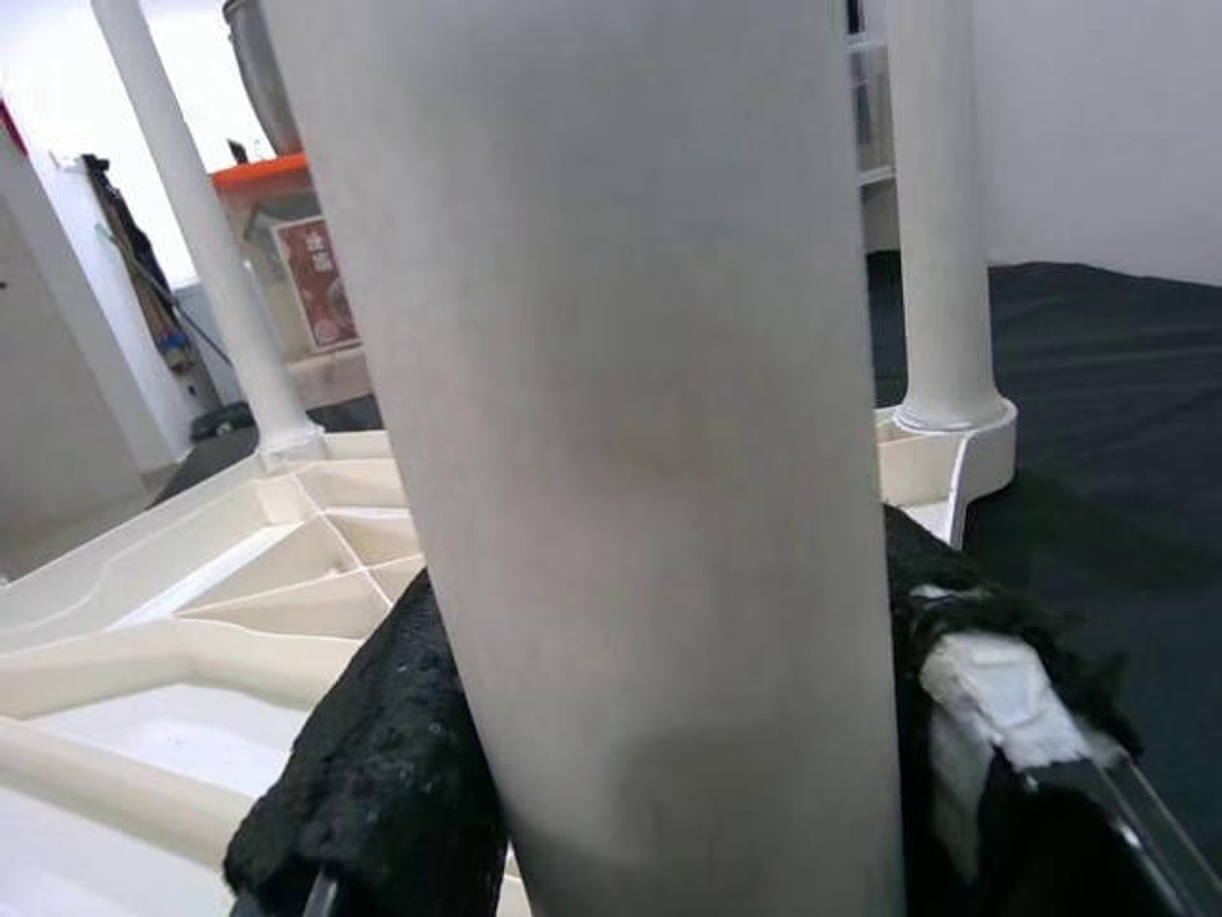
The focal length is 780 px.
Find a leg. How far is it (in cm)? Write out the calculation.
Pixel: (611, 383)
Edges: (399, 471), (873, 437)
Size in pixels = sqrt((873 - 399)^2 + (471 - 437)^2) = 475 px
Actual size ≈ 3.5 cm
Distance = focal length * actual size / size in pixels = 780 * 3.5 / 475 = 5.7 cm
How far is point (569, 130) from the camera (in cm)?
5.3
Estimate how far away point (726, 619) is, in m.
0.053
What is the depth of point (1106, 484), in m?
0.317
